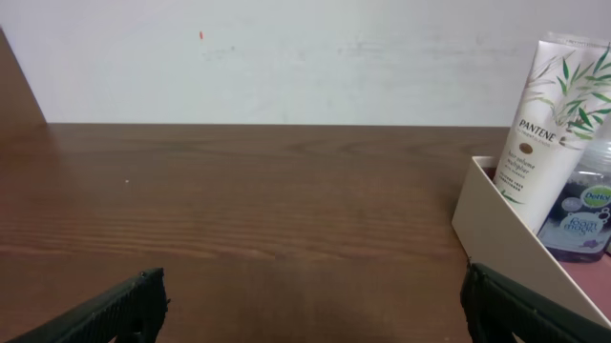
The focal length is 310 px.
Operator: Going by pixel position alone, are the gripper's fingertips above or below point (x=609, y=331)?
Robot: Above.
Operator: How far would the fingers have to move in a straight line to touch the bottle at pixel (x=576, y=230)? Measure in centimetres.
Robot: Approx. 32.2 centimetres.
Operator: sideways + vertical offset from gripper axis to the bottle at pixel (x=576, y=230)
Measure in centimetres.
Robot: 25.4 centimetres to the right / 10.5 centimetres down.
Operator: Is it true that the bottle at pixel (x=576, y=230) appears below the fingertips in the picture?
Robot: No.
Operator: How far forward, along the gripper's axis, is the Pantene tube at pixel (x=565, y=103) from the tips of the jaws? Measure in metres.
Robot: Approx. 0.155 metres.
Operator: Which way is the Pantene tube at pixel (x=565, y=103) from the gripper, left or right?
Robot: Right.
